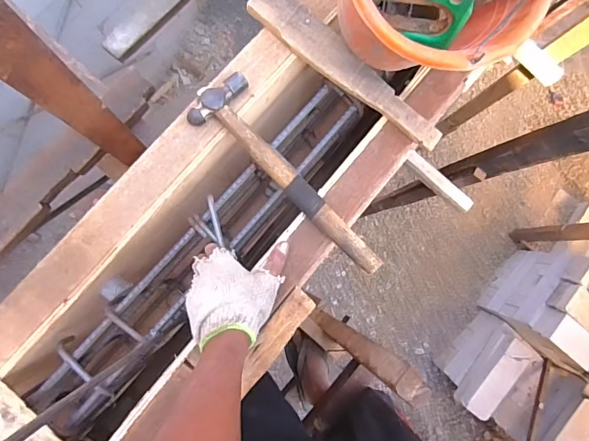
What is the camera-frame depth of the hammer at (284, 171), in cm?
55.7
